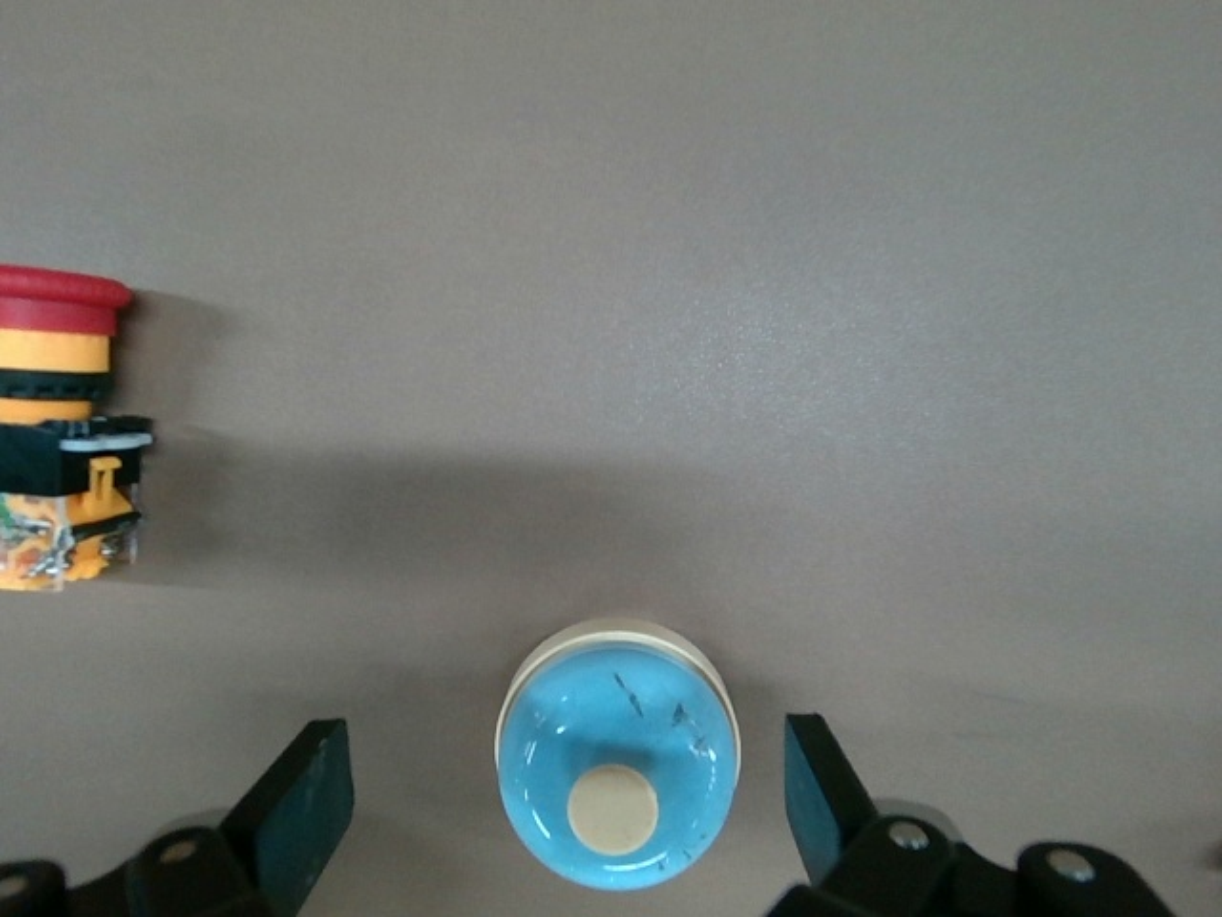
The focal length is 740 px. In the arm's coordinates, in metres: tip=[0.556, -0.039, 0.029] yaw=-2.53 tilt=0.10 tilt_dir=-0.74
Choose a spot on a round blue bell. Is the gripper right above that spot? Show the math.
Round blue bell: pixel (619, 753)
Going straight down, the gripper lands at: (567, 726)
Error right in the image ≈ 0.012 m
Error up in the image ≈ -0.006 m
Image right, in the arm's axes = (cos(yaw), sin(yaw)) = (cos(-2.53), sin(-2.53)) = (-0.819, -0.574)
Image up, in the arm's axes = (-sin(yaw), cos(yaw)) = (0.574, -0.819)
Move = error right * image right + error up * image up = 0.012 * (-0.819, -0.574) + (-0.006) * (0.574, -0.819) = (-0.013, -0.002) m
Goal = tip + move = (0.556, -0.039) + (-0.013, -0.002) = (0.543, -0.041) m
Length of the move = sqrt((-0.013)^2 + (-0.002)^2) = 0.013 m
Lined up (within 0.02 m)? 0.013 < 0.02, so yes
